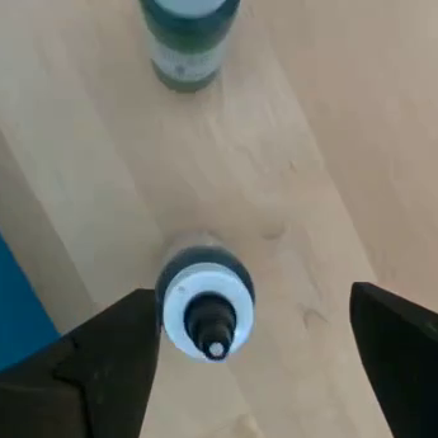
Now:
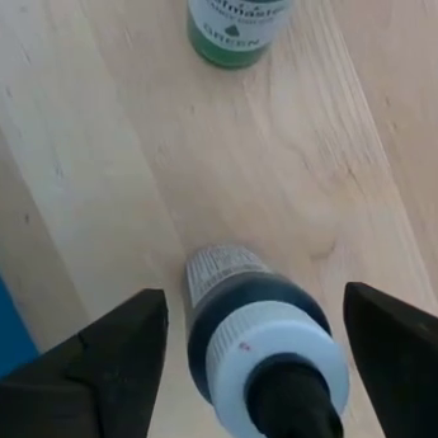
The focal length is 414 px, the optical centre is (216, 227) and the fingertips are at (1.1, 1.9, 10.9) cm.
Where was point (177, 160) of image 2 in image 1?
[152, 168]
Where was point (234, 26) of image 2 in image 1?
[181, 66]
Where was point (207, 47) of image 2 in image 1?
[167, 79]
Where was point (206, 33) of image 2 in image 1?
[164, 70]
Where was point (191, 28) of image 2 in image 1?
[154, 65]
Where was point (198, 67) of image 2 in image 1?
[164, 94]
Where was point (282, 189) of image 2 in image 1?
[237, 184]
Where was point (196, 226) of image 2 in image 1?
[170, 219]
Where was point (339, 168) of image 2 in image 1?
[282, 163]
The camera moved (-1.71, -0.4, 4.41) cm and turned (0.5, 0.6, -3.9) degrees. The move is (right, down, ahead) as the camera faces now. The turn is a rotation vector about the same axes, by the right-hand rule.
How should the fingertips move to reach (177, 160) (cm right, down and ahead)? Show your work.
In image 1: (152, 168)
Lens distortion: small
Without the rotation = (152, 168) rotated by (-0.5, -0.6, 3.9) degrees = (152, 167)
Disparity in x = 152 - 177 = -25 px
Pixels from centre = 152 - 216 = -64 px
Depth = (focal length * move right - pixels from centre * move ahead) / disparity = (414 * (-1.71) - (-64) * 4.41) / (-25) = (-707.94 - (-282.24)) / (-25) = -425.7 / (-25) = 17.0 cm
Right of the camera = (x - centre x) * depth / focal length = (177 - 216) * 17.0 / 414 = -1.6 cm
Down from the camera = (y - centre y) * depth / focal length = (160 - 227) * 17.0 / 414 = -2.8 cm
From the fingertips = (right, down, depth) - fingertips = (-1.6, -2.8, 17.0) - (1.1, 1.9, 10.9) = (-2.7, -4.7, 6.1) cm
Would closing now pinch that exact spot? no
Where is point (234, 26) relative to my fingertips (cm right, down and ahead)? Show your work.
In image 1: (181, 66)
Lens distortion: small
Without the rotation = (181, 66) rotated by (-0.5, -0.6, 3.9) degrees = (188, 68)
Disparity in x = 188 - 234 = -46 px
Pixels from centre = 188 - 216 = -28 px
Depth = (focal length * move right - pixels from centre * move ahead) / disparity = (414 * (-1.71) - (-28) * 4.41) / (-46) = (-707.94 - (-123.48)) / (-46) = -584.46 / (-46) = 12.7 cm
Right of the camera = (x - centre x) * depth / focal length = (234 - 216) * 12.7 / 414 = 0.6 cm
Down from the camera = (y - centre y) * depth / focal length = (26 - 227) * 12.7 / 414 = -6.2 cm
From the fingertips = (right, down, depth) - fingertips = (0.6, -6.2, 12.7) - (1.1, 1.9, 10.9) = (-0.5, -8.1, 1.8) cm
Would closing now pinch that exact spot? no
